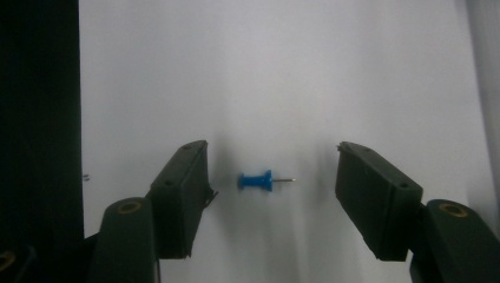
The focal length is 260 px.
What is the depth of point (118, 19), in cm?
11.9
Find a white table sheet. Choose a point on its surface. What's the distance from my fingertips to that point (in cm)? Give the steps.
Where the fingertips would meet: at (269, 156), depth ≈ 11.2 cm
White table sheet: at (283, 71), depth ≈ 11.6 cm
Forward = object depth - fingertip depth = 11.6 - 11.2 = 0.4 cm
Right of the fingertips ≈ 0.7 cm
Down from the fingertips ≈ -3.8 cm
Straight-line distance = sqrt(forward^2 + right^2 + down^2) = sqrt(0.4^2 + 0.7^2 + (-3.8)^2) = 3.9 cm
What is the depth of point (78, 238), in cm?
11.1
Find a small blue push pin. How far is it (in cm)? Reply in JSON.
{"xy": [257, 181], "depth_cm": 11.0}
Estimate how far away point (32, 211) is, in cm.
11.3
